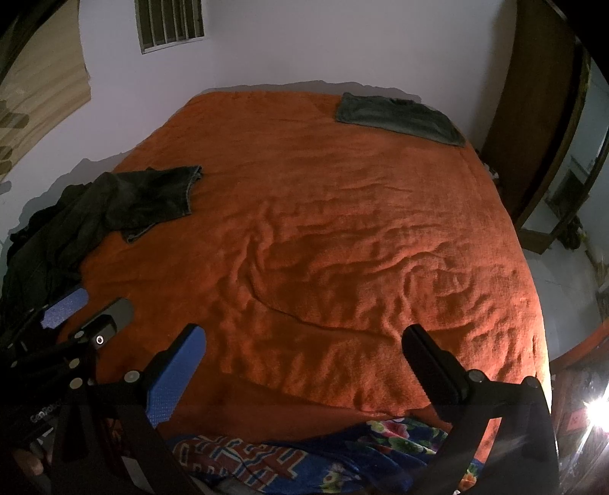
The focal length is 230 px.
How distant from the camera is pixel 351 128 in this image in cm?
73.4

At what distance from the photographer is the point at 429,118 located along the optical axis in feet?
2.42

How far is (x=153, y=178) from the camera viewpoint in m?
0.53

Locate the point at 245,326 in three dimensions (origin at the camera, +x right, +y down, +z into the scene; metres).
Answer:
(-0.091, 0.110, 0.349)

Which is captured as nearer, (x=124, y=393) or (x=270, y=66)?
(x=124, y=393)

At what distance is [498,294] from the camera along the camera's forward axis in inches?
14.10

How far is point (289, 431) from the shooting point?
255mm

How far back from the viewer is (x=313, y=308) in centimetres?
36.7

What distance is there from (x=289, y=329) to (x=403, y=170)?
0.53 meters

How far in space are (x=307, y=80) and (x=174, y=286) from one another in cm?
131.6

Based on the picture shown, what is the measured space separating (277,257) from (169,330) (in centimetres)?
23.6

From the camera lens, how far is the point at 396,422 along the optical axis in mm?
245

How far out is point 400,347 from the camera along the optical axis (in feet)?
1.04

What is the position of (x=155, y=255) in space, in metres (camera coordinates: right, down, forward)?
(-0.309, -0.001, 0.420)

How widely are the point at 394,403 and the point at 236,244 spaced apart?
390 millimetres

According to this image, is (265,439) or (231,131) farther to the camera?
(231,131)

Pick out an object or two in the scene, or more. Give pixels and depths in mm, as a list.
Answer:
- blue patterned sheet (305, 453): 207 mm

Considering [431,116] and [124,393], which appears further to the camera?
[431,116]
